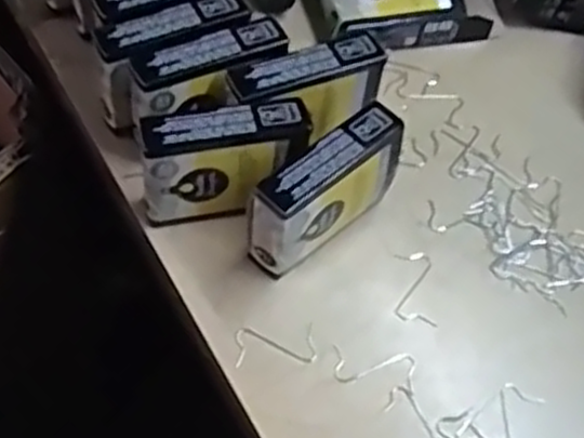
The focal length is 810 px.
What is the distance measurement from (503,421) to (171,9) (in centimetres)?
23.3

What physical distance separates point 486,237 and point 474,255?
12 millimetres

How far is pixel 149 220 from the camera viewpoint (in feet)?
1.233

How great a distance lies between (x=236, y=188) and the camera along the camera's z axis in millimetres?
363

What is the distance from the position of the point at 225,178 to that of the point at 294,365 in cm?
8.7

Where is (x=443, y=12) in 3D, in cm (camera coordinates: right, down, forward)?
(8.0, -11.0, 44.0)

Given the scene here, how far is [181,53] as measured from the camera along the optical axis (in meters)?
0.360

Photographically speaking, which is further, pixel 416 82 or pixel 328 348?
pixel 416 82

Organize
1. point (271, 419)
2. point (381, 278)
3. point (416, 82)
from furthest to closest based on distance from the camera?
point (416, 82), point (381, 278), point (271, 419)

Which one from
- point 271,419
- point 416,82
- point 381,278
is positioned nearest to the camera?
point 271,419

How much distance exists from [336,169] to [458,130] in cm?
11.3

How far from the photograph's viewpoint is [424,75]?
44.2 centimetres

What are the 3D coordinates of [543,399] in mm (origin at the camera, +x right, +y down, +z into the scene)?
(106, 77, 351)

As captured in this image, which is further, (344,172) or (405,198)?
(405,198)

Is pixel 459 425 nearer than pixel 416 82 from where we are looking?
Yes

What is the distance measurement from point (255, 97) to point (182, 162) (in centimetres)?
4.3

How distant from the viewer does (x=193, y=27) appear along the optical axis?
1.214ft

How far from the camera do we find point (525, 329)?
36.9cm

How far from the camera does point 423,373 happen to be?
13.87 inches

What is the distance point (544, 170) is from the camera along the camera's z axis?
416 millimetres

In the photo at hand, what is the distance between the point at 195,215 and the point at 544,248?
0.545 feet

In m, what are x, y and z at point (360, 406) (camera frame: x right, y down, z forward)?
(0.029, 0.079, 0.344)

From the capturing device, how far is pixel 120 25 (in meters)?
0.364
